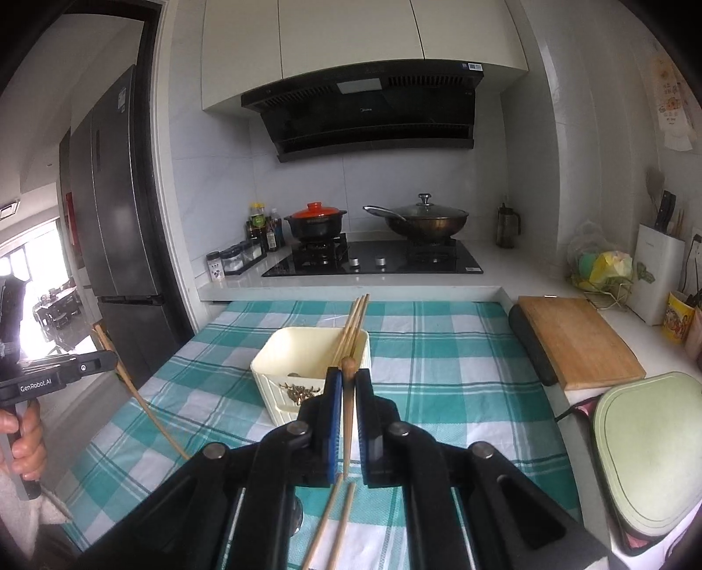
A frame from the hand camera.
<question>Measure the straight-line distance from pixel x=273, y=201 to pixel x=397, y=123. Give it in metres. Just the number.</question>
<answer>0.731</answer>
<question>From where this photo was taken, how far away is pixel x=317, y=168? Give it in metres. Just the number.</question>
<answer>1.184</answer>
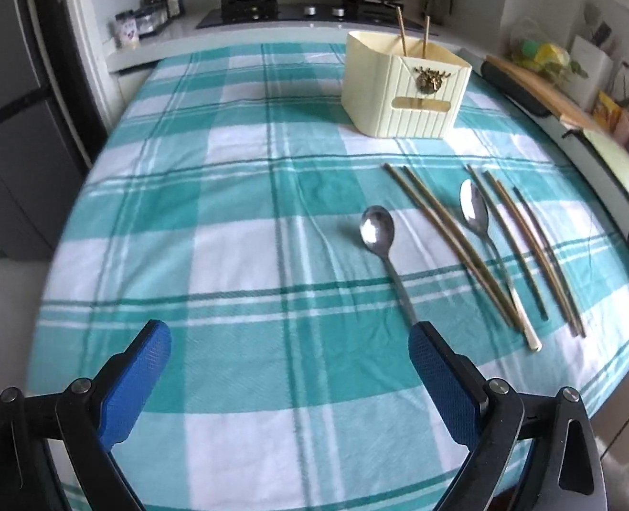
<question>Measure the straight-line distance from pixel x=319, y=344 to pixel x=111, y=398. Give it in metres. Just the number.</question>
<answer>0.171</answer>
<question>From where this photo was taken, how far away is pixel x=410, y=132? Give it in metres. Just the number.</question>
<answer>0.381</answer>
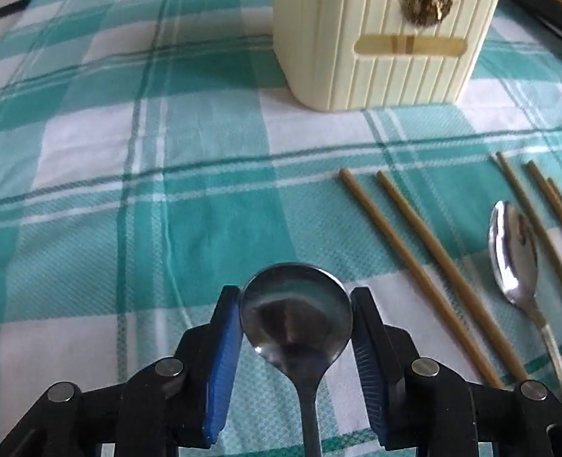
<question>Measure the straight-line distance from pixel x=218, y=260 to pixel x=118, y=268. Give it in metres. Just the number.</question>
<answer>0.057</answer>
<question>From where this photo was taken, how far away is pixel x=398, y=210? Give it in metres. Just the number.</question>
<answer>0.217</answer>
